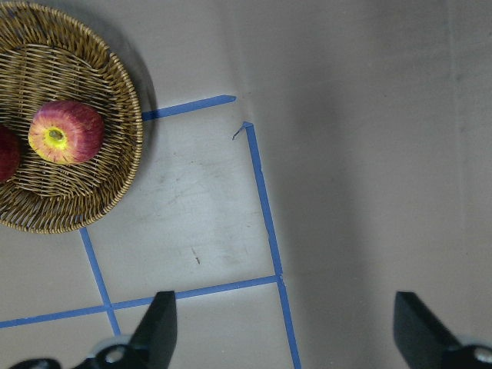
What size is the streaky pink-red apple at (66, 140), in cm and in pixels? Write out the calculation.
Physical span: about 6.4 cm
Edge pixels: (66, 101), (66, 164)
Span in the image = 164 - 101 = 63 px
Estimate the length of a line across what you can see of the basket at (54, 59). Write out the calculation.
Physical span: about 22.8 cm
Edge pixels: (71, 18), (71, 230)
Span in the image = 230 - 18 = 212 px
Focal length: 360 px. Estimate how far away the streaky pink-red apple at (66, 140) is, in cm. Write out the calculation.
Depth = focal length * physical span / span in the image = 360 * 6.4 / 63 = 36.6 cm
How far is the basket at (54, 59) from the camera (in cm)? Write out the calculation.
Depth = focal length * physical span / span in the image = 360 * 22.8 / 212 = 38.7 cm
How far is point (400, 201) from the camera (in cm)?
43.8
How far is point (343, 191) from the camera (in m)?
0.437
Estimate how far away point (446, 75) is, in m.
0.399
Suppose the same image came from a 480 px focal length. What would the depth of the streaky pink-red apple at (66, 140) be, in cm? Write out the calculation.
Depth = focal length * physical span / span in the image = 480 * 6.4 / 63 = 48.8 cm
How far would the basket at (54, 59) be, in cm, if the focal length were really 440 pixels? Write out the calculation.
Depth = focal length * physical span / span in the image = 440 * 22.8 / 212 = 47.3 cm
